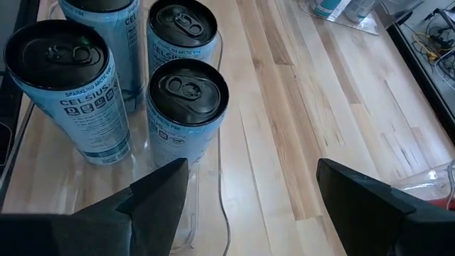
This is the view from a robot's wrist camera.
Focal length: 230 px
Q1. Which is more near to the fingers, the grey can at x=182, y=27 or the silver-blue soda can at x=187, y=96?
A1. The silver-blue soda can

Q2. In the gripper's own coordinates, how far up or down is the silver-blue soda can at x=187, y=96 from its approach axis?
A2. 2.2 cm up

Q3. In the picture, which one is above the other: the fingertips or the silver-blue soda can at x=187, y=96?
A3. The silver-blue soda can at x=187, y=96

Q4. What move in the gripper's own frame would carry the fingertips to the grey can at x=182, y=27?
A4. 4.8 cm left, 6.7 cm up and 10.0 cm forward

